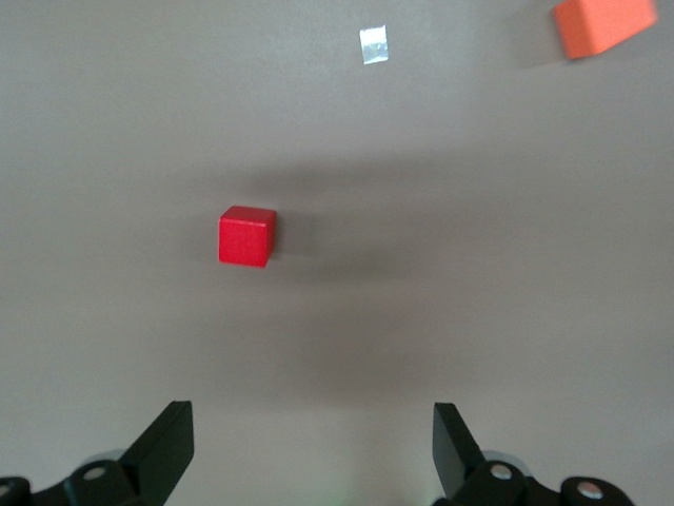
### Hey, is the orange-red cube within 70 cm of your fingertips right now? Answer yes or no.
yes

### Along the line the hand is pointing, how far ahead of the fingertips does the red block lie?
25 cm

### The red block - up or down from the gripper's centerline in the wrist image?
up

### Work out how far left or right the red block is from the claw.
left 8 cm

